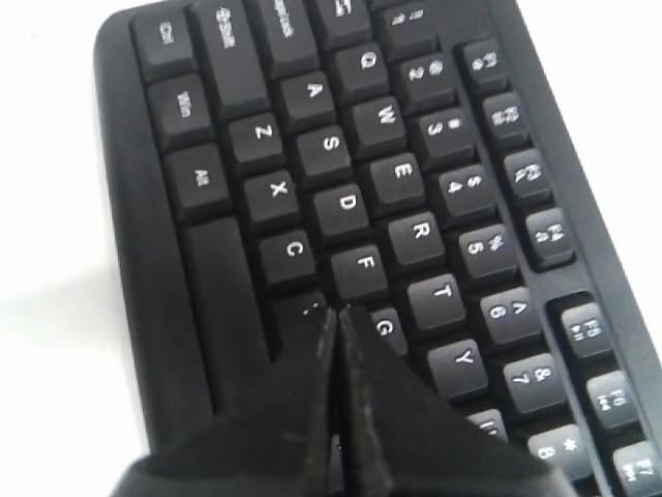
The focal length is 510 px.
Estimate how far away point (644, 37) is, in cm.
18.7
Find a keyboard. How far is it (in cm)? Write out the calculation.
Position in the image: (311, 154)
Opposite edges: (118, 248), (612, 248)
Apparent span = 612 - 118 = 494 px
Physical span ≈ 14.9 cm
Distance from the camera = focal length · physical span / apparent span = 510 · 14.9 / 494 = 15.4 cm
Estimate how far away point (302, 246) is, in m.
0.15
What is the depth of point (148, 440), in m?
0.15
